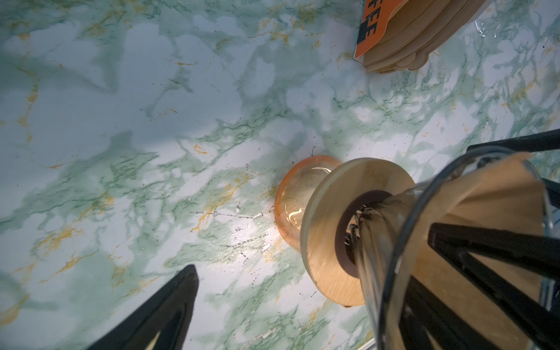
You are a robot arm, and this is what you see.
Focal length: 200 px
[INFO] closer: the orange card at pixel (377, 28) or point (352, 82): the orange card at pixel (377, 28)
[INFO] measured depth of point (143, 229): 7.1 inches
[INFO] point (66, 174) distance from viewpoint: 6.2 inches
